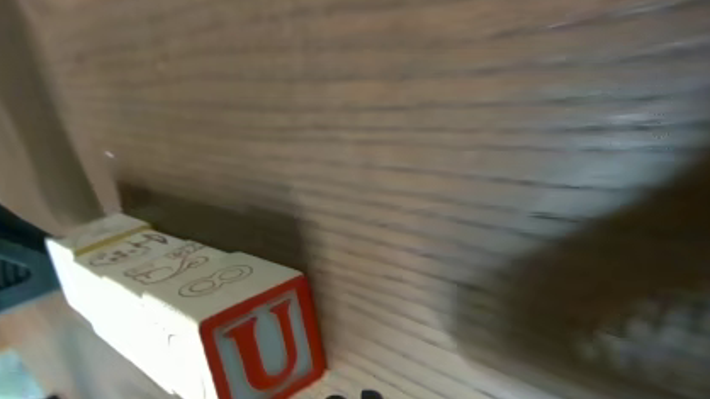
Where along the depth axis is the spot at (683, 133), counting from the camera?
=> 63 millimetres
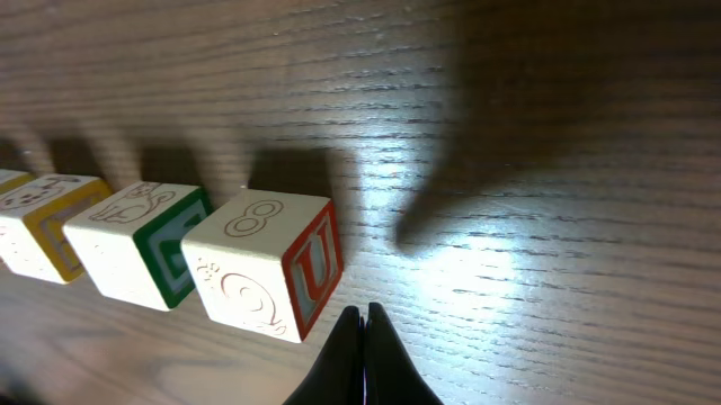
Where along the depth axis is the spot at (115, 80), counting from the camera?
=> 112 millimetres
